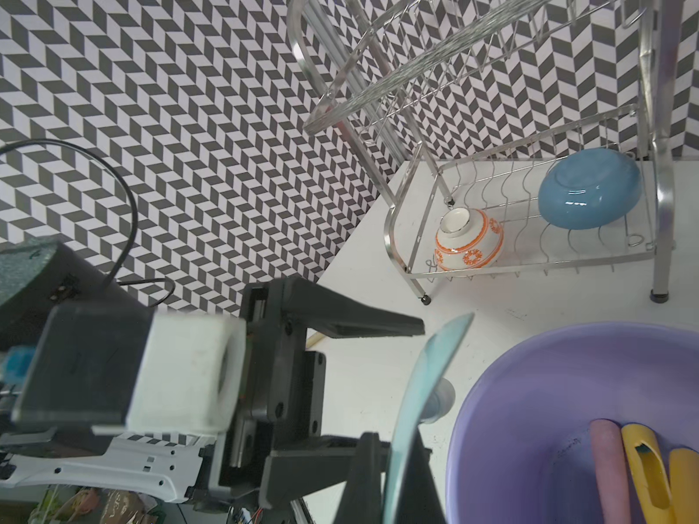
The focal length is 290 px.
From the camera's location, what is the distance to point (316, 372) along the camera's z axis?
0.171m

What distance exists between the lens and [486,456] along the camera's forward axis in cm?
21.4

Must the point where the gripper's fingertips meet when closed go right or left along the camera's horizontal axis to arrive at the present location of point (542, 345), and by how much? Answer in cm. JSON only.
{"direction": "right", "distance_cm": 13.5}

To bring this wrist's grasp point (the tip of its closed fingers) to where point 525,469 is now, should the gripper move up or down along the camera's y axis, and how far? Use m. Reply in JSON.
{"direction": "down", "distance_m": 0.120}

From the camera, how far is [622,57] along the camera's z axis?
1.201 ft

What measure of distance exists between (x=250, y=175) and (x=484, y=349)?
1.949 ft

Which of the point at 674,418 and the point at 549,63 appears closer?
the point at 674,418

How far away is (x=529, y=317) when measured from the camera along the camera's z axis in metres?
0.388

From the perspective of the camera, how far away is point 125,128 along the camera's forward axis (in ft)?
1.853

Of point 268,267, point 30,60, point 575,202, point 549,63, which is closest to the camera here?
point 575,202

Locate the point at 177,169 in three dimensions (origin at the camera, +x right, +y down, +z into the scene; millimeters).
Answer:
(-347, -174, 623)

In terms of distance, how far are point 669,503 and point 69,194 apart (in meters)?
0.863

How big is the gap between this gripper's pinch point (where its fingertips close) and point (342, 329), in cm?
7.5

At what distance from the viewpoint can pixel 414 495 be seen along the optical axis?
2.38 inches

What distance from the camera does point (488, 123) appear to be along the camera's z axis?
57.2 cm

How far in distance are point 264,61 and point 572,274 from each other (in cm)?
69.4

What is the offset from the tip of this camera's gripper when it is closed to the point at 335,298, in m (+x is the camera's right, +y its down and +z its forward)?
(-0.013, -0.036, 0.063)

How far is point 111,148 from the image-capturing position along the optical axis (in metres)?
0.561

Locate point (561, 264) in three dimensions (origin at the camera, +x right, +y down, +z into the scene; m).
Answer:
(0.262, 0.003, 0.346)

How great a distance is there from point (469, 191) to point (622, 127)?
0.243 meters

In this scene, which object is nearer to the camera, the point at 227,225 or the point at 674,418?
the point at 674,418

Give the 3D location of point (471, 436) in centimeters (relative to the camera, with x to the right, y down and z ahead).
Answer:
(8.9, 11.9, 20.3)

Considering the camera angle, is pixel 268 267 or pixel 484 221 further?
pixel 268 267

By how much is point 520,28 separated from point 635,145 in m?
0.236

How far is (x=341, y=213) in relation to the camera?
0.848m

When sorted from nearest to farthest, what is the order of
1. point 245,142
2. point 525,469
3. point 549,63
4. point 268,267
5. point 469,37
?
point 469,37 < point 525,469 < point 549,63 < point 245,142 < point 268,267

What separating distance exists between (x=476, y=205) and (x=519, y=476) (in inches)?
17.22
